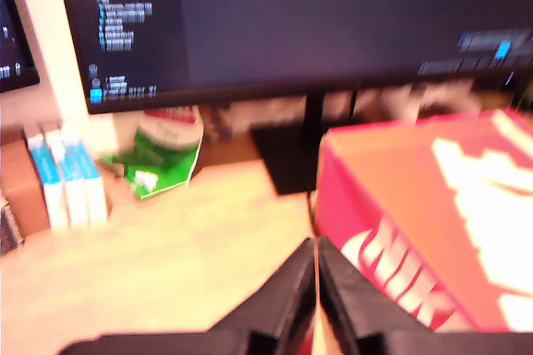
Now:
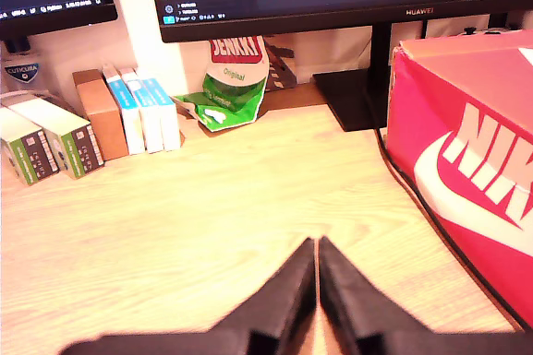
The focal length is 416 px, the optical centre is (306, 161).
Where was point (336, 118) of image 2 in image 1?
[270, 179]
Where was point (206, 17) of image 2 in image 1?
[136, 90]
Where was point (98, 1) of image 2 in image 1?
[18, 66]
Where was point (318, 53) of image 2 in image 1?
[254, 105]
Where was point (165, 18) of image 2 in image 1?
[92, 92]
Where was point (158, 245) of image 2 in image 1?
hidden
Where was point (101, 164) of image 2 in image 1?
[20, 241]
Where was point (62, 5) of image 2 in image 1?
out of view
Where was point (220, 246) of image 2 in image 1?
hidden
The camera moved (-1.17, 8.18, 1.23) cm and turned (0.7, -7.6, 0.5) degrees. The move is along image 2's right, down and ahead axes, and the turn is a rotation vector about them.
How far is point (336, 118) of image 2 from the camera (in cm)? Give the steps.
In image 1: (270, 179)
Lens distortion: small
Corrected for the turn = (270, 179) rotated by (-0.7, 7.6, -0.5) degrees = (325, 184)
Disparity in y = 184 - 118 = 66 px
Pixels from centre = 184 - 161 = 23 px
Depth = (focal length × move down - pixels from centre × move ahead) / disparity = (416 × 8.18 - 23 × 1.23) / 66 = (3402.88 - 28.29) / 66 = 3374.59 / 66 = 51.1 cm
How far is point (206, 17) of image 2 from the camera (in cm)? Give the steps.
In image 1: (136, 90)
Lens distortion: small
Corrected for the turn = (136, 90) rotated by (-0.7, 7.6, -0.5) degrees = (197, 99)
Disparity in y = 99 - 17 = 82 px
Pixels from centre = 99 - 161 = -62 px
Depth = (focal length × move down - pixels from centre × move ahead) / disparity = (416 × 8.18 - (-62) × 1.23) / 82 = (3402.88 - (-76.26)) / 82 = 3479.14 / 82 = 42.4 cm
